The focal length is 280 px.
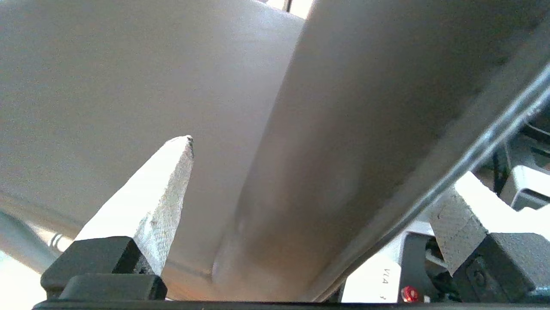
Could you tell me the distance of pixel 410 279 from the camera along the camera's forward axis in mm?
557

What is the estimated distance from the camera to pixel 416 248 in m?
0.602

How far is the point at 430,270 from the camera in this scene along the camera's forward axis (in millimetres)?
575

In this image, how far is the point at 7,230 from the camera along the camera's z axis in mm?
337

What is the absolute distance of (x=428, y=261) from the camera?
58.7 cm

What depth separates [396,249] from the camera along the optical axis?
23.38 inches
